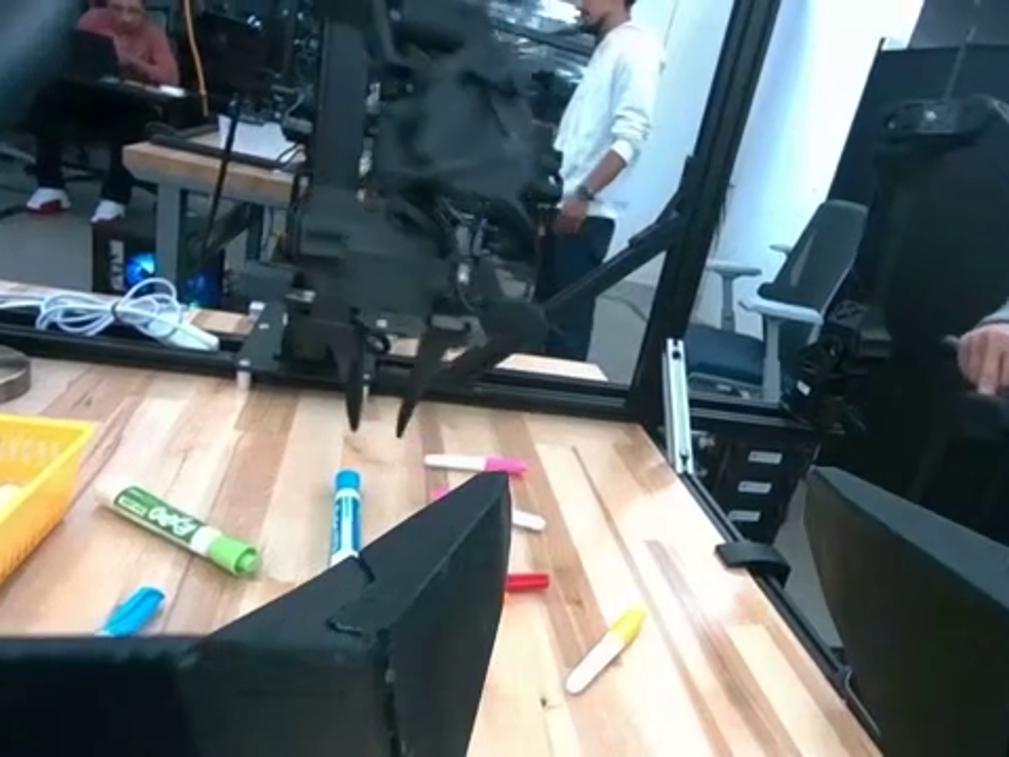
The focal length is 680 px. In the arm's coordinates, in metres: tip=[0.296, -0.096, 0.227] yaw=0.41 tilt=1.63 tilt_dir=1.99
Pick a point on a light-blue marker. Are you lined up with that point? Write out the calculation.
Light-blue marker: at (343, 505)
Going straight down, the gripper lands: below the image
Error right in the image ≈ -0.154 m
Error up in the image ≈ 0.330 m
Image right, in the arm's axes = (cos(yaw), sin(yaw)) = (cos(0.41), sin(0.41)) = (0.917, 0.399)
Image up, in the arm's axes = (-sin(yaw), cos(yaw)) = (-0.399, 0.917)
Move = error right × image right + error up × image up = -0.154 × (0.917, 0.399) + 0.330 × (-0.399, 0.917) = (-0.273, 0.241) m
Goal = tip + move = (0.296, -0.096) + (-0.273, 0.241) = (0.023, 0.145) m
Length of the move = √((-0.273)² + 0.241²) = 0.364 m
Lined up (within 0.02 m)? 0.364 ≥ 0.02, so no
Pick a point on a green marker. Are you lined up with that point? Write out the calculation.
Green marker: at (129, 501)
Going straight down, the gripper lands: below the image
Error right in the image ≈ -0.274 m
Error up in the image ≈ 0.285 m
Image right, in the arm's axes = (cos(yaw), sin(yaw)) = (cos(0.41), sin(0.41)) = (0.917, 0.399)
Image up, in the arm's axes = (-sin(yaw), cos(yaw)) = (-0.399, 0.917)
Move = error right × image right + error up × image up = -0.274 × (0.917, 0.399) + 0.285 × (-0.399, 0.917) = (-0.365, 0.152) m
Goal = tip + move = (0.296, -0.096) + (-0.365, 0.152) = (-0.069, 0.056) m
Length of the move = √((-0.365)² + 0.152²) = 0.395 m
Lined up (within 0.02 m)? 0.395 ≥ 0.02, so no
